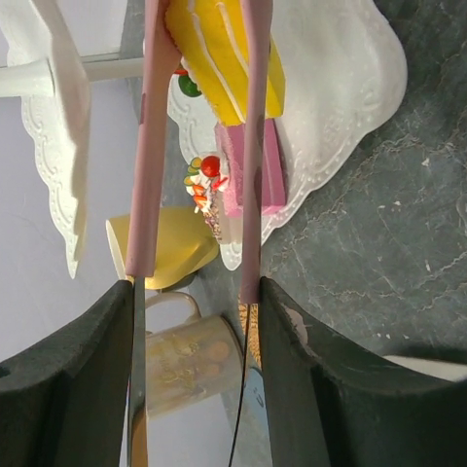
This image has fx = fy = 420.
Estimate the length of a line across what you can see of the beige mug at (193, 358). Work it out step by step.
Actual size ≈ 12.1 cm
Opposite edges: (192, 298), (195, 402)
Apparent size = √((195 - 192)² + (402 - 298)²) = 104 px
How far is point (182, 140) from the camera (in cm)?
39.1
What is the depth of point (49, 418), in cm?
6.0
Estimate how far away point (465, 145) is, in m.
0.160
